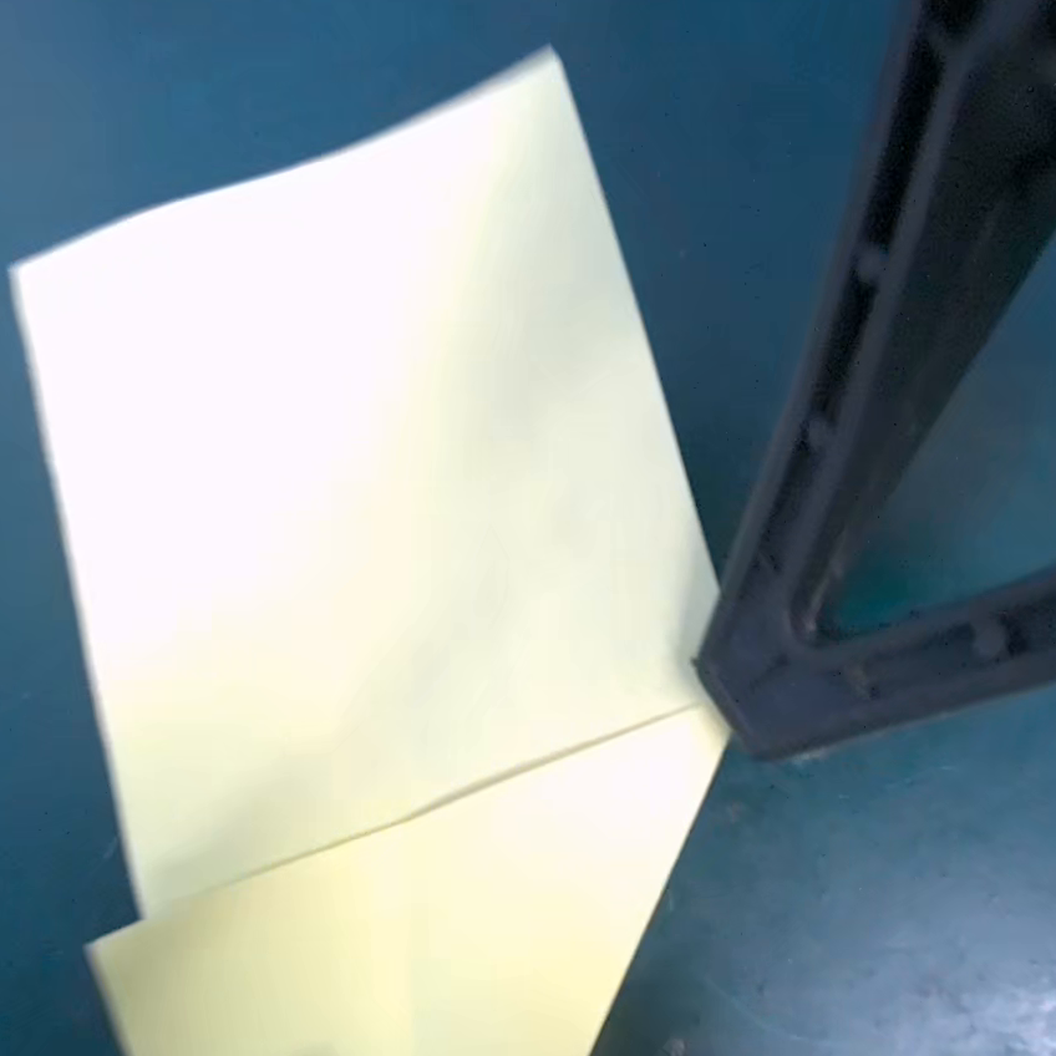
Width of the paper at 390,562 please.
=> Approx. 0.112 meters.
